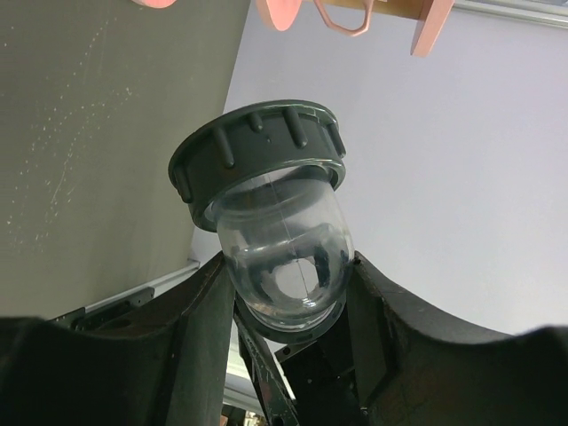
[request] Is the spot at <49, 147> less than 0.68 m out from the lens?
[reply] Yes.
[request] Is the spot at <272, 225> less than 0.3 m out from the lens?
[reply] Yes.
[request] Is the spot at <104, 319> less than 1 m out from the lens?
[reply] Yes.
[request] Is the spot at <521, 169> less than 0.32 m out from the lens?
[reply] No.
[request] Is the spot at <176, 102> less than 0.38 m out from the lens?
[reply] No.
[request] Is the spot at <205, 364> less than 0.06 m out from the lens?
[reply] No.
